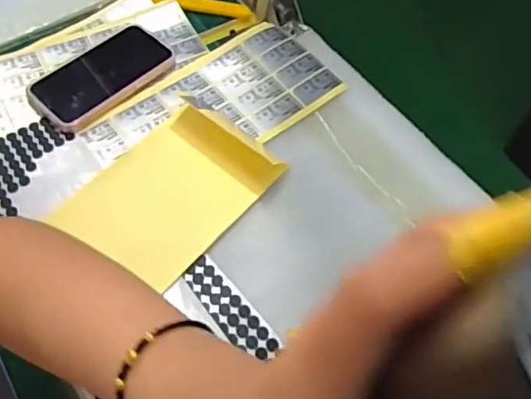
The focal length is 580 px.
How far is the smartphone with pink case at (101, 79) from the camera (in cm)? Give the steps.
Edge pixels: (40, 116), (162, 43)
True size ≈ 14.7 cm
Size in the image = √((162 - 40)² + (116 - 43)²) = 142 px
Distance from the camera = focal length × true size / size in the image = 580 × 14.7 / 142 = 60.0 cm
